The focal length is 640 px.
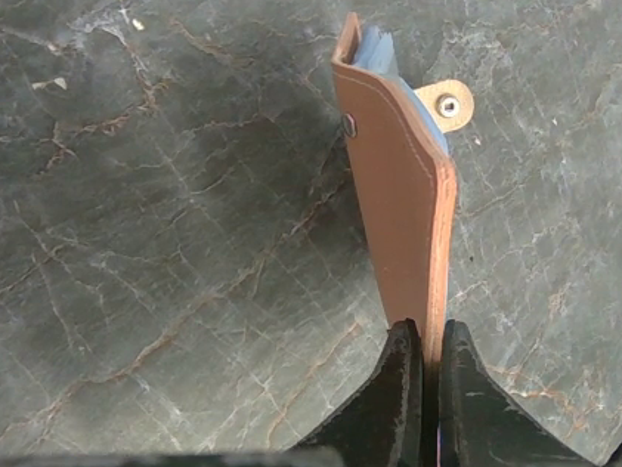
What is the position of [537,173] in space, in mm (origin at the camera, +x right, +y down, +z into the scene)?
(125, -34, 339)

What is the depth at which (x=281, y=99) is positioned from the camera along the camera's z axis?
24.6 centimetres

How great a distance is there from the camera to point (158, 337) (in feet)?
0.710

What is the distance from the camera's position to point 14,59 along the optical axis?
197 mm

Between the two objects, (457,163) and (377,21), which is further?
(457,163)

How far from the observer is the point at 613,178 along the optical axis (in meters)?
0.390

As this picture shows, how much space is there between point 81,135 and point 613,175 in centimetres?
32.1

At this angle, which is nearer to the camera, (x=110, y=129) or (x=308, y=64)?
(x=110, y=129)

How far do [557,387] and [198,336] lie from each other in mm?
221

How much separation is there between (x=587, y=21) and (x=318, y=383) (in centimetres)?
28.3

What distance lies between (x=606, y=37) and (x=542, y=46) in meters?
0.077

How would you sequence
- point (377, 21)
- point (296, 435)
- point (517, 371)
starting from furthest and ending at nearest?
point (517, 371)
point (377, 21)
point (296, 435)

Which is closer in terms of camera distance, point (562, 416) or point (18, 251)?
point (18, 251)

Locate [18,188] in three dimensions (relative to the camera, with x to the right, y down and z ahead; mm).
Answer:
(-79, -12, 197)

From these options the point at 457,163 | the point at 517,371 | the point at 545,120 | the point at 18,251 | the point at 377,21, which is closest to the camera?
the point at 18,251

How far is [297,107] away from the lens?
0.820 feet

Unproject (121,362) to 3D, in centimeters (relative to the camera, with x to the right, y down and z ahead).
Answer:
(-5.6, 4.0, 21.0)

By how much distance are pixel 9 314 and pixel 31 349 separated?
0.012 meters

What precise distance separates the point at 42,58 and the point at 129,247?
0.192ft

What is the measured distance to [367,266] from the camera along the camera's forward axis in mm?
267

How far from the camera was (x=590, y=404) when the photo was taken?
364 millimetres

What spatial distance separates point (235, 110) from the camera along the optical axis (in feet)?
0.772

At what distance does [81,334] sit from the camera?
204 mm
